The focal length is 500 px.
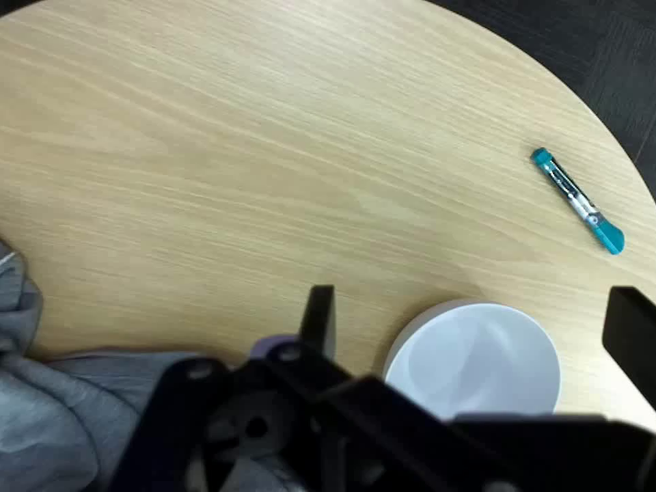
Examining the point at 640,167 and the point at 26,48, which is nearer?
the point at 26,48

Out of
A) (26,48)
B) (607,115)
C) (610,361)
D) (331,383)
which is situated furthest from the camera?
(607,115)

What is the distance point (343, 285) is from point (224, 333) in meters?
0.12

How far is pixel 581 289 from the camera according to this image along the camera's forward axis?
50.0 centimetres

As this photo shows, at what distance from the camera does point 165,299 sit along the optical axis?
462 mm

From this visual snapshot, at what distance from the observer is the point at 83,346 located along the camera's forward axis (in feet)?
1.52

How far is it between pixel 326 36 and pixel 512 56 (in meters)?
0.17

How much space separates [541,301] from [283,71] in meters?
0.34

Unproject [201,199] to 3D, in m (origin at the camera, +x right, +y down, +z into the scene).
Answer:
(-0.108, -0.040, 0.443)

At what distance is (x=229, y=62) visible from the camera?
0.42m

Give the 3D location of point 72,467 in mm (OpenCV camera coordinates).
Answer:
(-218, 190, 452)

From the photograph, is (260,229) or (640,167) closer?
(260,229)

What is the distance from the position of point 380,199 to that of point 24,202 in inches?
11.58

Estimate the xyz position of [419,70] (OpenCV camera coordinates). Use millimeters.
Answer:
(79, -152, 431)

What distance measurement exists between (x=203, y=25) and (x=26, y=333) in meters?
0.29

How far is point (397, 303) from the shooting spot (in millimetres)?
484

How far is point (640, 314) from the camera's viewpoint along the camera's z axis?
5.14 inches

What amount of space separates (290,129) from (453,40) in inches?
6.33

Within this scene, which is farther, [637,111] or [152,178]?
[637,111]

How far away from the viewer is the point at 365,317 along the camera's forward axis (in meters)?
0.48

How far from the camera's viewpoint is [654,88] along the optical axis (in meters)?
1.15

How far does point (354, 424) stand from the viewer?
86 mm

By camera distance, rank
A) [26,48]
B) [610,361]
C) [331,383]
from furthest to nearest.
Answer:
[610,361] → [26,48] → [331,383]
